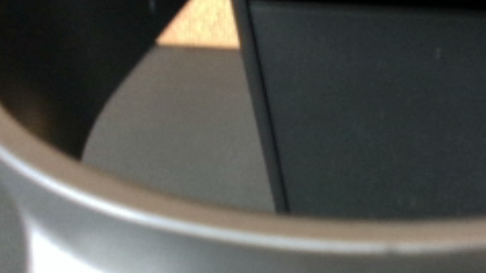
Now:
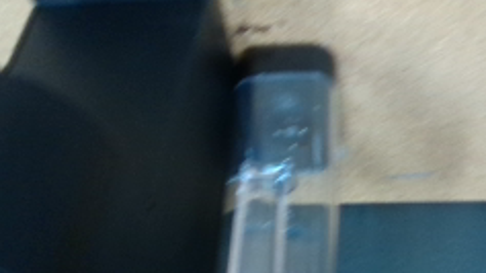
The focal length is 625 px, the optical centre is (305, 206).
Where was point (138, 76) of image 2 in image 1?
out of view
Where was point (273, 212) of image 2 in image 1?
out of view
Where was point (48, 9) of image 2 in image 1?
out of view
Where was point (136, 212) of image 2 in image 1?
out of view
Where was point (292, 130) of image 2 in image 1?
out of view
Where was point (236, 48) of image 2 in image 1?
out of view
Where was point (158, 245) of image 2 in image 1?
out of view
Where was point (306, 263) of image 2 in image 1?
out of view
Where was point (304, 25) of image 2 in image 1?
out of view
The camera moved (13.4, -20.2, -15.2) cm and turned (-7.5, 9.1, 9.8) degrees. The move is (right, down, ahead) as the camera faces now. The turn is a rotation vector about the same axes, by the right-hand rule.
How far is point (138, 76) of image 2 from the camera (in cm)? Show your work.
In image 1: out of view, so can't triangulate
Depth by eye ≈ 37.1 cm
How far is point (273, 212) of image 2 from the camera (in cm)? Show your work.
In image 1: out of view, so can't triangulate
Depth by eye ≈ 34.1 cm
